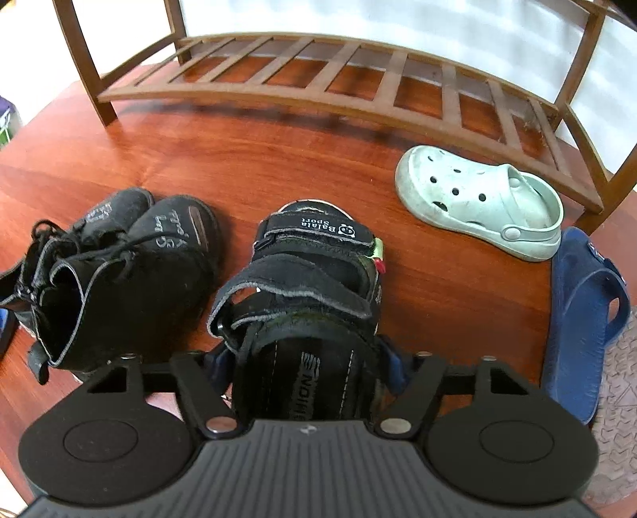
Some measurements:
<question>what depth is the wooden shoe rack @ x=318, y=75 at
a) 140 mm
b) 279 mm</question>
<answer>b</answer>
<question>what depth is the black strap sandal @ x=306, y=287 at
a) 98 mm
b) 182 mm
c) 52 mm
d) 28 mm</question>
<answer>a</answer>
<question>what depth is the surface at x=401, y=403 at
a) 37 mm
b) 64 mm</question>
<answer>b</answer>
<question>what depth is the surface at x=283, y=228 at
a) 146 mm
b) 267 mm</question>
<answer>a</answer>
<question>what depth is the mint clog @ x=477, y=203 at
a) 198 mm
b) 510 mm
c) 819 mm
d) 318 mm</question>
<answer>a</answer>
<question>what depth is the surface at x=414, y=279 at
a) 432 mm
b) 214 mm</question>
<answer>b</answer>
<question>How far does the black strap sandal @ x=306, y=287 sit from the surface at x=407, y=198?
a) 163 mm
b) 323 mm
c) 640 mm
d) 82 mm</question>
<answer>a</answer>
